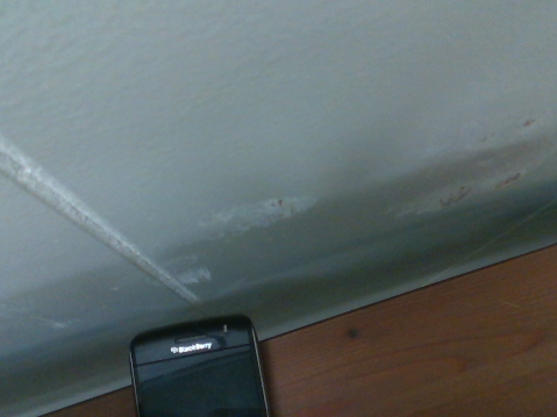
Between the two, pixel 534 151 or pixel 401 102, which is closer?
pixel 401 102

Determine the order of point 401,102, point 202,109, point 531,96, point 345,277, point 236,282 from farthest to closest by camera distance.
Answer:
point 345,277
point 236,282
point 531,96
point 401,102
point 202,109

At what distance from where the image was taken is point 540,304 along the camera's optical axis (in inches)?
12.70

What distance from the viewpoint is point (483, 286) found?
1.061 feet

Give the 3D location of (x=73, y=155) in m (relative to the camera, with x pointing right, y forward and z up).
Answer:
(-0.037, 0.127, 0.010)

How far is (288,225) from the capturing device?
0.780ft

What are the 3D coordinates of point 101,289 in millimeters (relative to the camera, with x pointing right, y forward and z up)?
(-60, 238, -28)

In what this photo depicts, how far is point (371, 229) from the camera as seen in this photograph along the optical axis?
11.55 inches

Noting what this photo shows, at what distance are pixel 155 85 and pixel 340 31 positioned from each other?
0.031m

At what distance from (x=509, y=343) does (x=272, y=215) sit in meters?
0.158

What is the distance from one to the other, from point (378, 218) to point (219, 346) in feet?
0.294

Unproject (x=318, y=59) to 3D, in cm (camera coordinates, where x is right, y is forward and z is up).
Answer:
(0.7, 12.1, 2.6)

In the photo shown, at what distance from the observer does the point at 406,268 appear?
43.8cm

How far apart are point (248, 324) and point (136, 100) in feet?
0.673

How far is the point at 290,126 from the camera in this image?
148 mm

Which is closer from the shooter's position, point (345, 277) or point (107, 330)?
point (107, 330)

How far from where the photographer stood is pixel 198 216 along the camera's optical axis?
0.190m

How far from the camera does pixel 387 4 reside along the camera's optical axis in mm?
111

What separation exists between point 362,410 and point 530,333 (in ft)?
0.274

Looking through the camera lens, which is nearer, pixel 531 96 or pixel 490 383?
pixel 531 96

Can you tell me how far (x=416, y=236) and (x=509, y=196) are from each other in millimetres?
48

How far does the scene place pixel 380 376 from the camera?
315 millimetres

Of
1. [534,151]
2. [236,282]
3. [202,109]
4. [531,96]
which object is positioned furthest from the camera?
[236,282]
